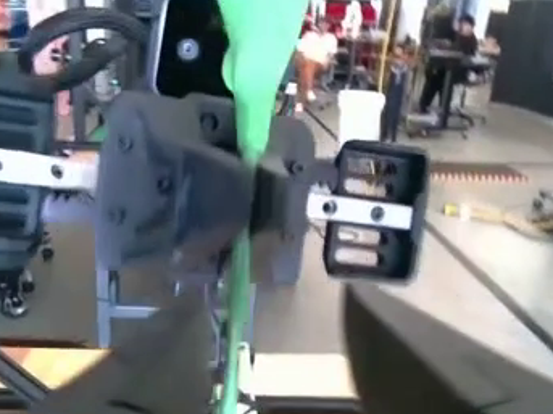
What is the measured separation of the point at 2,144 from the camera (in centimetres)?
16.3

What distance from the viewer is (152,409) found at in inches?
2.24

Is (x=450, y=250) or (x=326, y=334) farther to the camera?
(x=450, y=250)

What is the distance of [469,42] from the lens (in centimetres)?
518.2

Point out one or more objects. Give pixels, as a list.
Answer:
- stem (232, 306)

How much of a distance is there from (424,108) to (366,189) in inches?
213.75

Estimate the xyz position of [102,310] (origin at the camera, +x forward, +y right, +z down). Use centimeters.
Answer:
(198.2, -68.6, 40.5)

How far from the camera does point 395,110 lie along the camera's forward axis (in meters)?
4.580

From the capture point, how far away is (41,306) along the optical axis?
7.574ft

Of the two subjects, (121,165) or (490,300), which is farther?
(490,300)

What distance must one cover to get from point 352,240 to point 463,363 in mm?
138

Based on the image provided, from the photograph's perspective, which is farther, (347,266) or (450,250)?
(450,250)

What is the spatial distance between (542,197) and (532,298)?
153.2 centimetres

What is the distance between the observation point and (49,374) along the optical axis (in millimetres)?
711

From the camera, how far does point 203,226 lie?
14.2 centimetres

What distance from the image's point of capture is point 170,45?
21.1cm

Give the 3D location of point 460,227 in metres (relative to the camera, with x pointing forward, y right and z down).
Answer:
(3.753, 1.255, 0.147)

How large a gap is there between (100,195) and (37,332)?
225.4 cm
